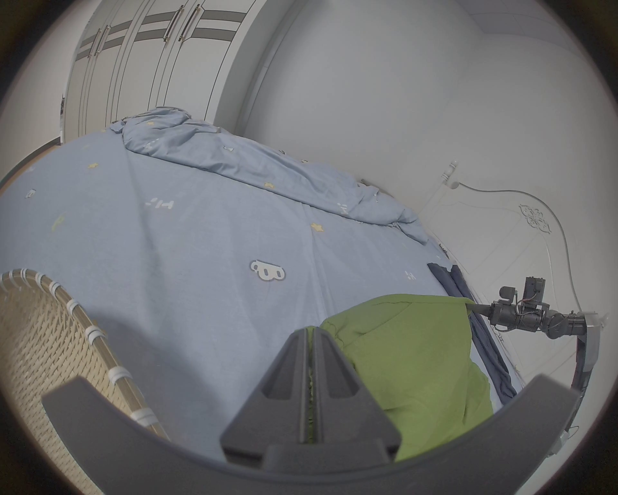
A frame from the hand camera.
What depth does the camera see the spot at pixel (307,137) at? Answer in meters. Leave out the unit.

1.207

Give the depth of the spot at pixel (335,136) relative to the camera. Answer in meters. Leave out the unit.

1.217

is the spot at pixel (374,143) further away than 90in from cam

No.

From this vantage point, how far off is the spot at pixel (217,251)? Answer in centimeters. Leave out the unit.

21.6

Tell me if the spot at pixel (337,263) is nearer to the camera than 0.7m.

Yes.

